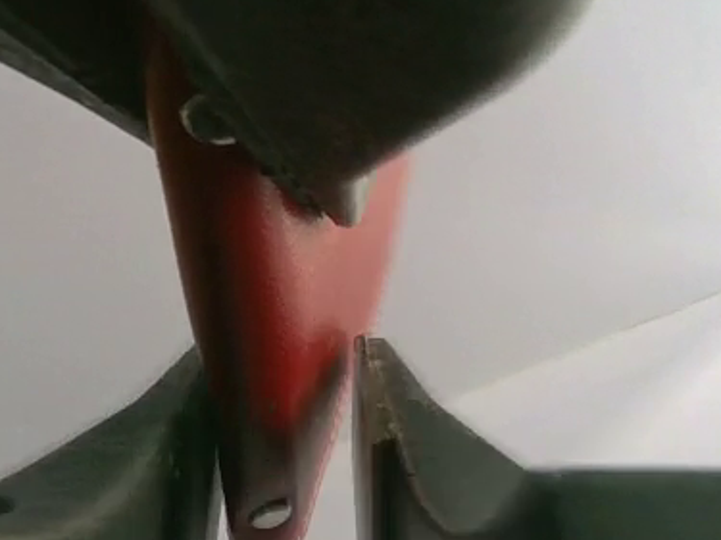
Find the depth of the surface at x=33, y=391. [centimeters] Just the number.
77.4
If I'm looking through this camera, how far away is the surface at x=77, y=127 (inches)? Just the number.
26.1
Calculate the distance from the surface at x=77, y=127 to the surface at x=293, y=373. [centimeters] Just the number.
60.8
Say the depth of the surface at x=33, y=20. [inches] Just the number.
2.5
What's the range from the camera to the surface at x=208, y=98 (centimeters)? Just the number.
7.9
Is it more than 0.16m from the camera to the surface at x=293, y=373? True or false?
False.
